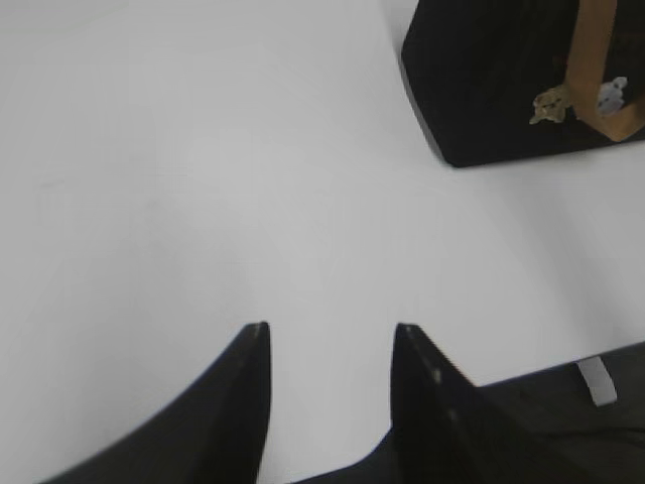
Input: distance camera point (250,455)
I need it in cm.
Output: 9.6 cm
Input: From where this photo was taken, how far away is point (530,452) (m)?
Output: 0.070 m
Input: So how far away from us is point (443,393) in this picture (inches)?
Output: 3.4 in
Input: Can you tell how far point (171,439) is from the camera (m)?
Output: 0.071 m
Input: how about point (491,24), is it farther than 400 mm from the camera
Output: no
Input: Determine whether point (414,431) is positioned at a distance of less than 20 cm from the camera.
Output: yes
